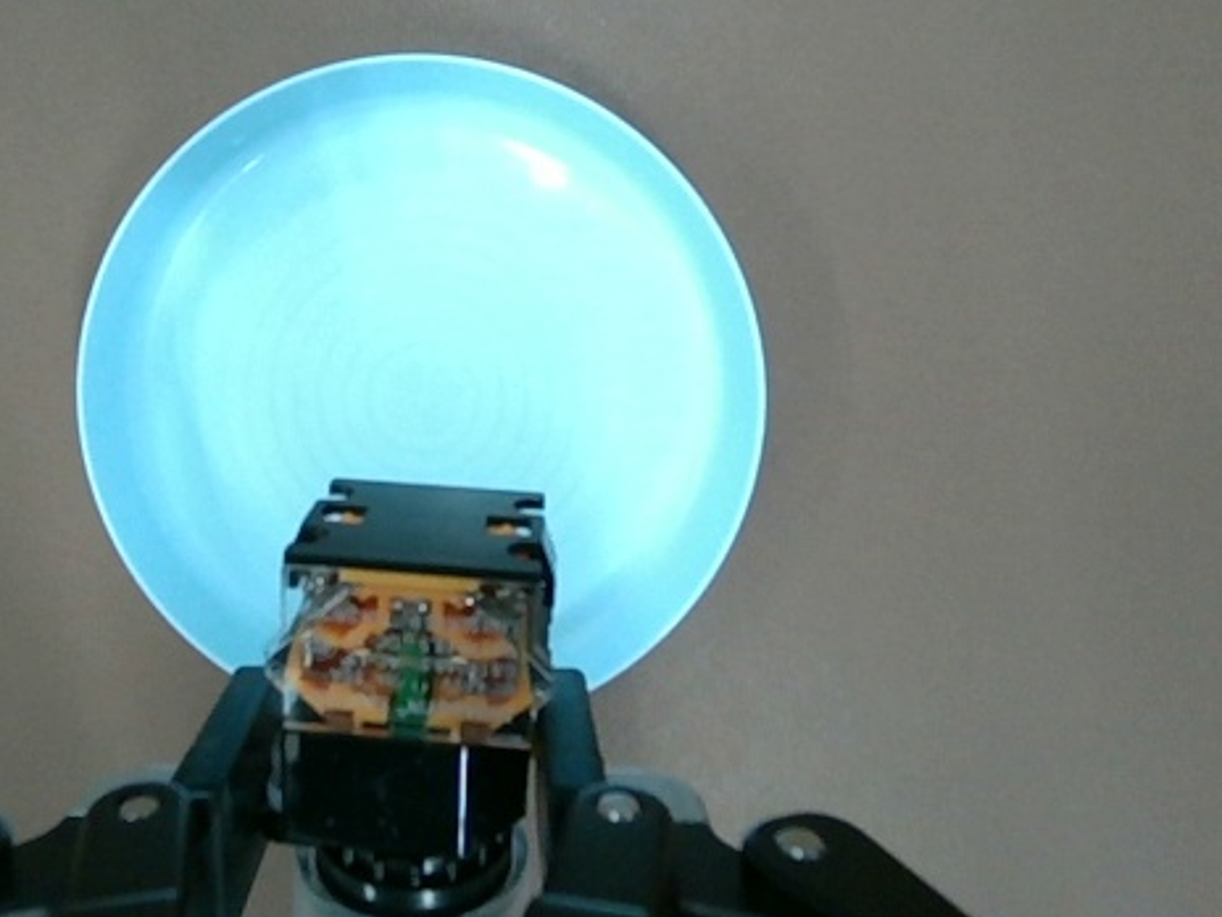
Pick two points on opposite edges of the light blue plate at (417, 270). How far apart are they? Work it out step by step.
True size ≈ 18.4 cm
Opposite edges: (83, 348), (761, 382)
Size in the image = √((761 - 83)² + (382 - 348)²) = 679 px
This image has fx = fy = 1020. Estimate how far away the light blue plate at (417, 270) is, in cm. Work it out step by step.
Depth = focal length · true size / size in the image = 1020 · 18.4 / 679 = 27.6 cm
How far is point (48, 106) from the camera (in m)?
0.285
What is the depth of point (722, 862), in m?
0.114
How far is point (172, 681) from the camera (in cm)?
31.0
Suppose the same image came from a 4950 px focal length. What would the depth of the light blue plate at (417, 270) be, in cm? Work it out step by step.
Depth = focal length · true size / size in the image = 4950 · 18.4 / 679 = 134.1 cm
